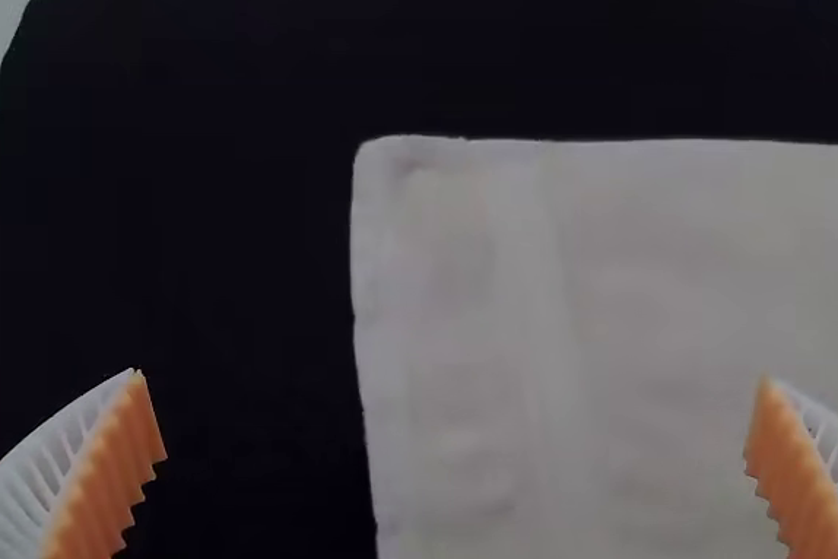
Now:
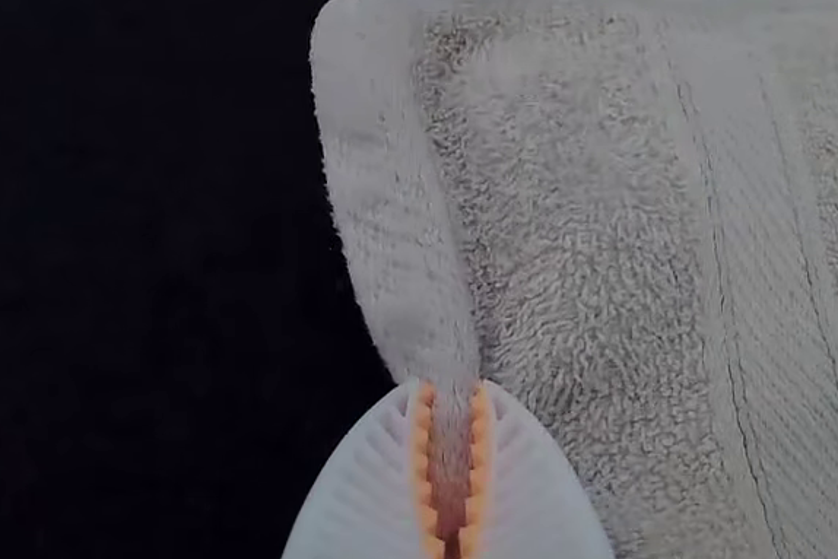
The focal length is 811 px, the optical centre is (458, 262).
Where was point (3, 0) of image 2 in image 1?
[206, 118]
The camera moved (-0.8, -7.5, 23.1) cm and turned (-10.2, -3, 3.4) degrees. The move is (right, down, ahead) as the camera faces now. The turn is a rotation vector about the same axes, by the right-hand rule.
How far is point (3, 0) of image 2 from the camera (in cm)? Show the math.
Match in image 1: (206, 118)
Lens distortion: too large to triangulate
Estimated depth ≈ 15.2 cm
